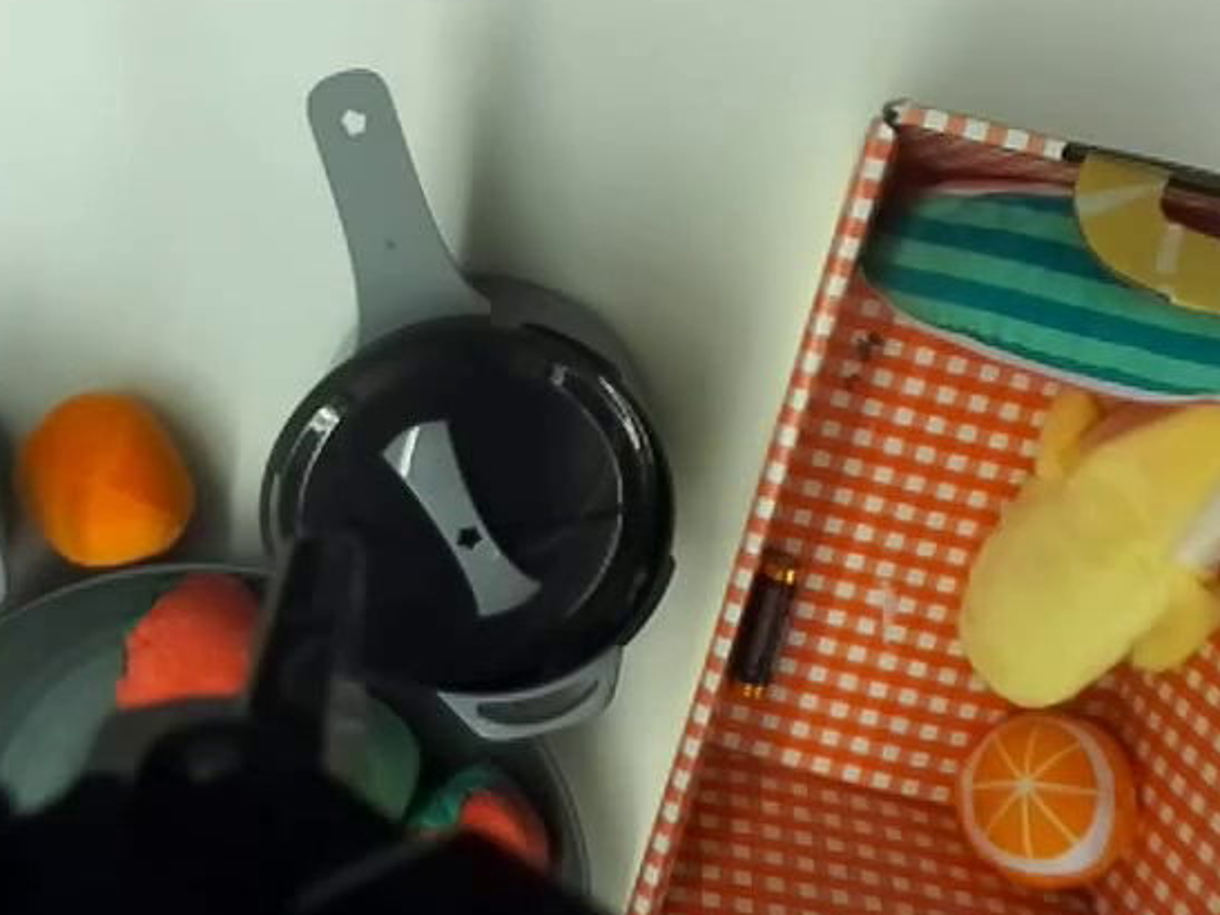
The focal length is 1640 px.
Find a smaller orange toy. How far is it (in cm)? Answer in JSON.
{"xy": [1042, 782], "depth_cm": 52.0}
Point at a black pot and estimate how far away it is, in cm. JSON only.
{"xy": [467, 447], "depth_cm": 45.0}
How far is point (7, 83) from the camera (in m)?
0.515
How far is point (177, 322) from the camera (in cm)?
53.6
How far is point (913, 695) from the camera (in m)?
0.553
